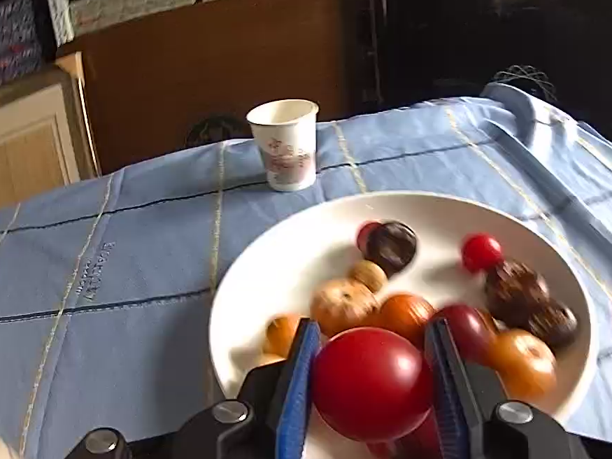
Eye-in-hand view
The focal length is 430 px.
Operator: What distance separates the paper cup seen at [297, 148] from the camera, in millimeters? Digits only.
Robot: 430
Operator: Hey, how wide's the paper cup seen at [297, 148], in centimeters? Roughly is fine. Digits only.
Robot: 6
